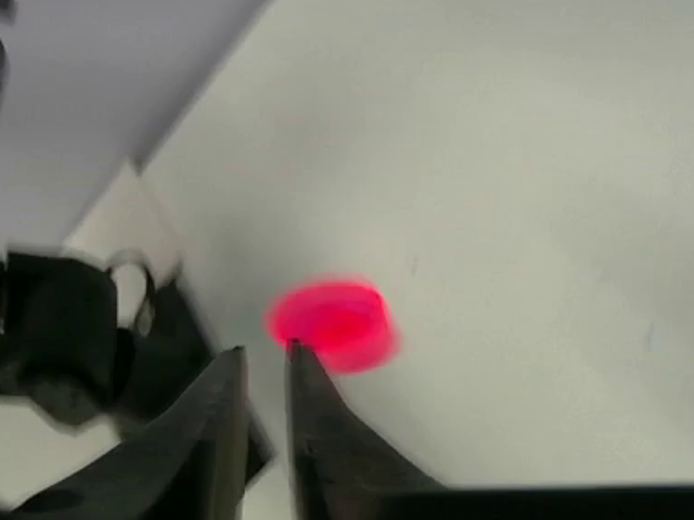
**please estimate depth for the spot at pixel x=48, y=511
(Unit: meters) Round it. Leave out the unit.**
0.07

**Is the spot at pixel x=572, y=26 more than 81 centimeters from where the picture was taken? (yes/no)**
No.

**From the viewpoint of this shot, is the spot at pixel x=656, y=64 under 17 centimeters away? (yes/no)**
No.

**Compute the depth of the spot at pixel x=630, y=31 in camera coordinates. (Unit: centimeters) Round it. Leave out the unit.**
37

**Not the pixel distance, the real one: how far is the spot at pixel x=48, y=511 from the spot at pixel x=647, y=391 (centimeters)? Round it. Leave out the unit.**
28

